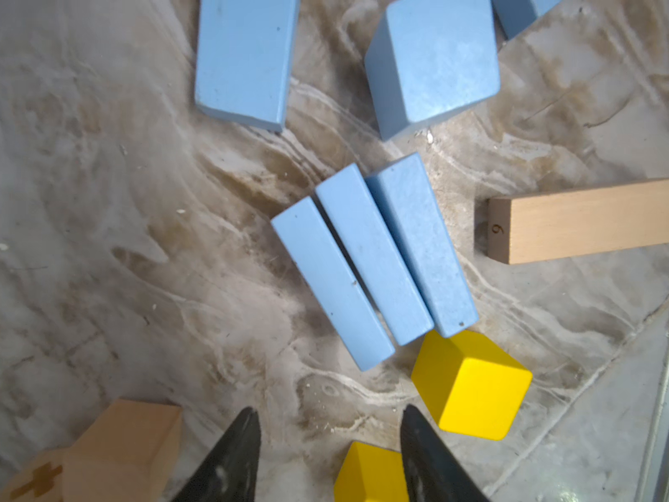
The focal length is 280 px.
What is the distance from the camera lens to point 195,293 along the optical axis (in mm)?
117

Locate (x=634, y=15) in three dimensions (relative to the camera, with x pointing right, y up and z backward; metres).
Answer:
(0.119, 0.088, -0.115)

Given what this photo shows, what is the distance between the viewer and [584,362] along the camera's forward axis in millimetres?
143

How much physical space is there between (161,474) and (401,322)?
0.11m

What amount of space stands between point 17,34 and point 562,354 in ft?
0.83

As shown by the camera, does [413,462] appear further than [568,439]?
No

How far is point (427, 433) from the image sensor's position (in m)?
0.08

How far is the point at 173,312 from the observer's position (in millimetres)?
117

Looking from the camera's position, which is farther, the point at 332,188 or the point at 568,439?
the point at 568,439

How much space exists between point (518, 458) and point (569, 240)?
0.12 meters

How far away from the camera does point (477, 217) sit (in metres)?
0.12

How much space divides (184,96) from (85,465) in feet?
0.42

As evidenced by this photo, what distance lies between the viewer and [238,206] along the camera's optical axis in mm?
113

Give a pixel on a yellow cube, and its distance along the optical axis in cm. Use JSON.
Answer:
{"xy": [473, 382], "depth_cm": 10.3}

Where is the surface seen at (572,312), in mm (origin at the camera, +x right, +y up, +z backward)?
(116, -28, -137)

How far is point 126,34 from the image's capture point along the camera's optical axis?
0.10m

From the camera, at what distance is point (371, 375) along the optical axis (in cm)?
13.2

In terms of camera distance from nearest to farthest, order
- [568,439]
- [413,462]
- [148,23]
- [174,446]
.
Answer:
1. [413,462]
2. [148,23]
3. [174,446]
4. [568,439]
